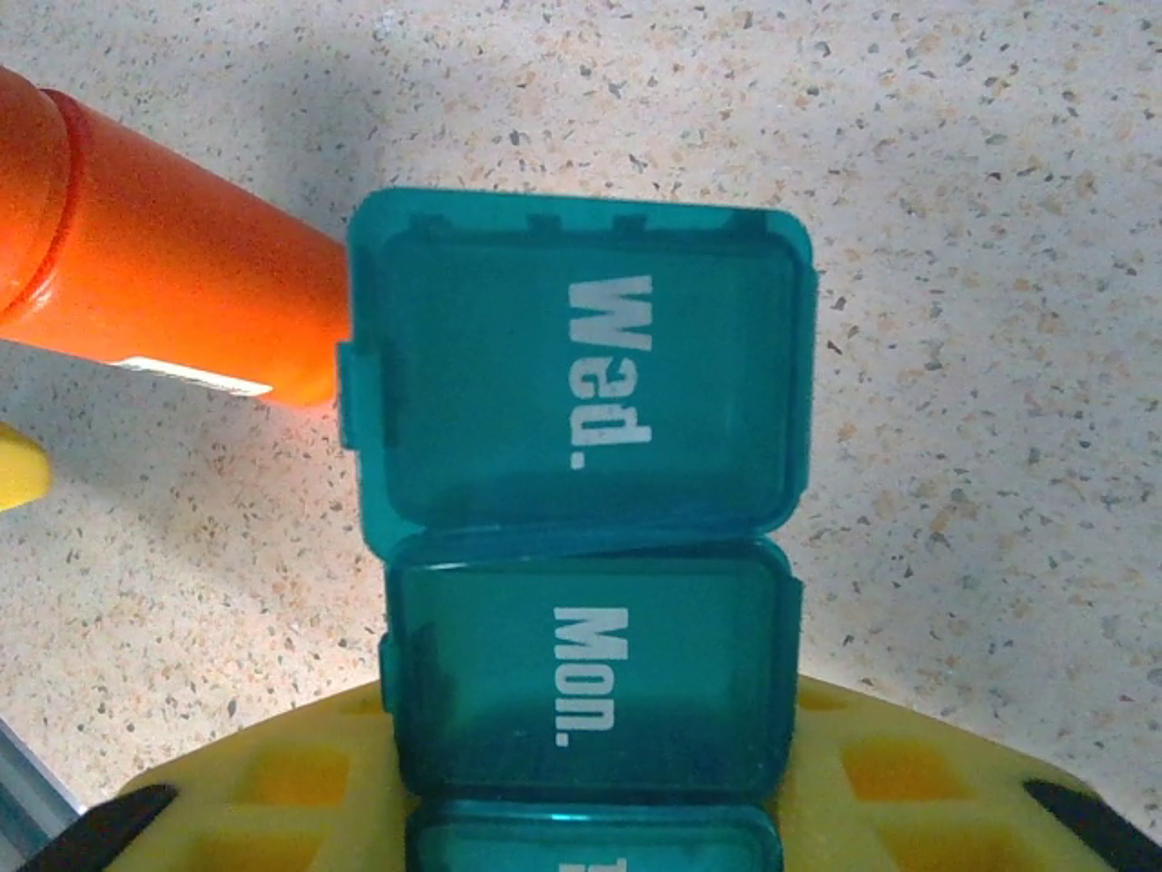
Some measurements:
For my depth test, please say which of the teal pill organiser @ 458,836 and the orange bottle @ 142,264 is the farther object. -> orange bottle
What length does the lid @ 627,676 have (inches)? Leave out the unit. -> 1.6
